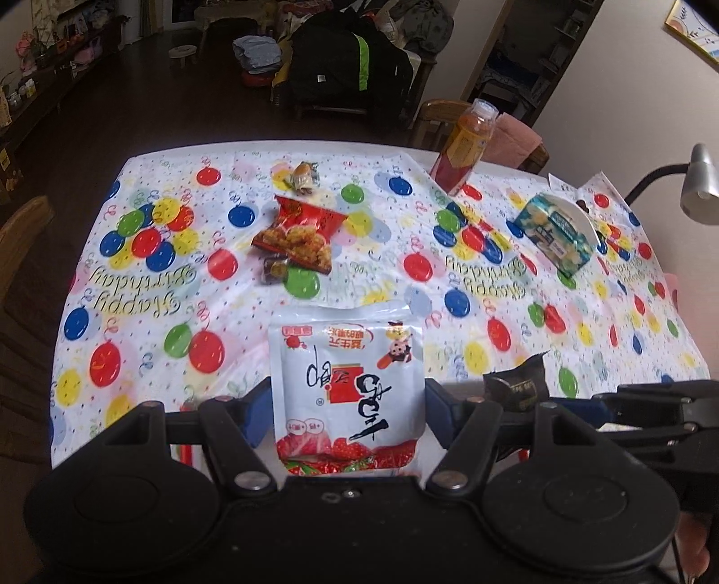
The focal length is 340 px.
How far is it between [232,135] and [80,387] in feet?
5.842

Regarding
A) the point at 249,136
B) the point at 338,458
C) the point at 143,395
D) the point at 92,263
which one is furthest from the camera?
the point at 249,136

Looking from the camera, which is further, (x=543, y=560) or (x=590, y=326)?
(x=590, y=326)

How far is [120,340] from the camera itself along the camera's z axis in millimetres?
314

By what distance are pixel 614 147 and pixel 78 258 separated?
2121 mm

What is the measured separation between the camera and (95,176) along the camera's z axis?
131.4cm

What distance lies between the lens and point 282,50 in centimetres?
190.5

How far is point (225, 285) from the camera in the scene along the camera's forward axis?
38.0cm

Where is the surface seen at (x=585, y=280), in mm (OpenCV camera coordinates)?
(466, -51, 554)

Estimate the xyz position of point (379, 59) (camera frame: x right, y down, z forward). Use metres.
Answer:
(0.149, -1.363, 1.481)

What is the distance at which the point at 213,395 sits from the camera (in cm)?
31.5

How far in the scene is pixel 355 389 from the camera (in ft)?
0.464

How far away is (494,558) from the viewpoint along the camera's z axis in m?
0.039

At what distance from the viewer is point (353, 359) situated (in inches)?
5.61

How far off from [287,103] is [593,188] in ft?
6.015

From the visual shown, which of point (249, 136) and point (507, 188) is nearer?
point (507, 188)

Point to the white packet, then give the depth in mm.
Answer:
[348, 386], 141 mm

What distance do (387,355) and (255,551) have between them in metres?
0.109
